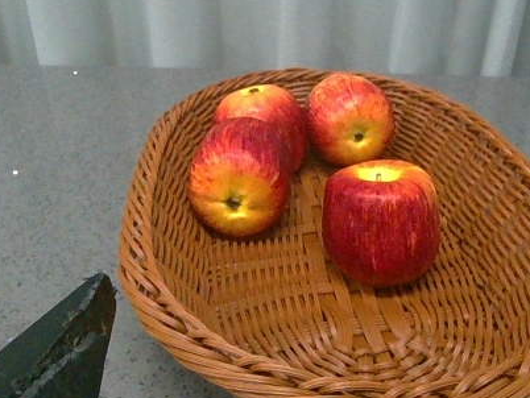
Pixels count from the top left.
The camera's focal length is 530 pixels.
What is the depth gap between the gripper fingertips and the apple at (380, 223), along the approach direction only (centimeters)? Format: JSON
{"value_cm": 14.1}
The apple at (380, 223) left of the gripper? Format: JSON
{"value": false}
